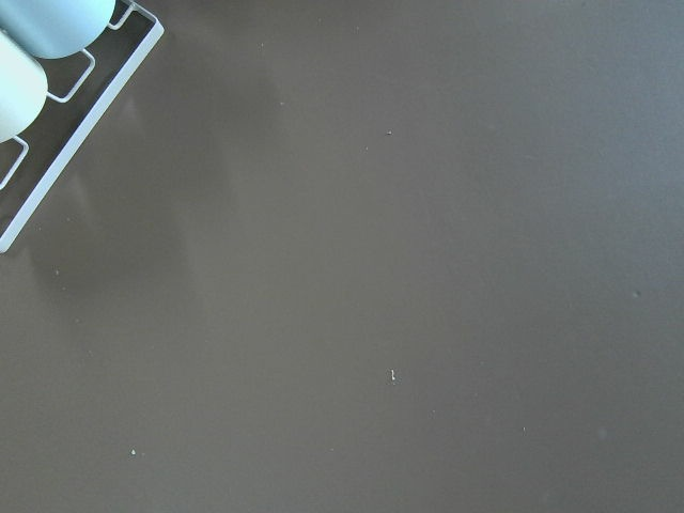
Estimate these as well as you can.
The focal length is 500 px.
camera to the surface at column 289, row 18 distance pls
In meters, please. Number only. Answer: 0.405
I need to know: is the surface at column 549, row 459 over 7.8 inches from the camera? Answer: yes
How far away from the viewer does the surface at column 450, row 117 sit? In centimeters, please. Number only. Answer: 39.9
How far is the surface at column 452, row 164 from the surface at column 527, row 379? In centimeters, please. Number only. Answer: 17.8
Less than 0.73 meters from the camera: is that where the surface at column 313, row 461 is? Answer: yes
